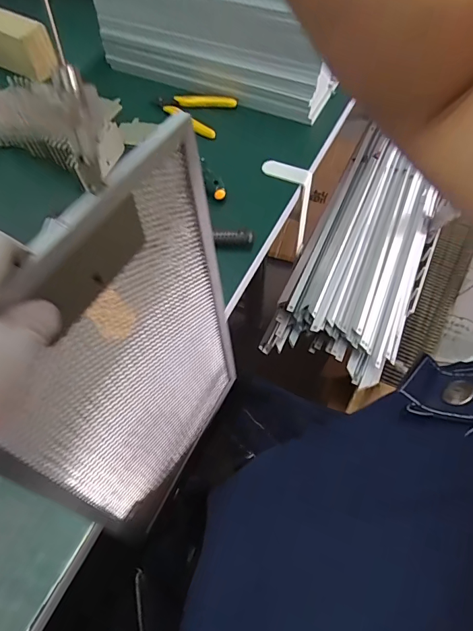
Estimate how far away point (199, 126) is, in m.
0.584
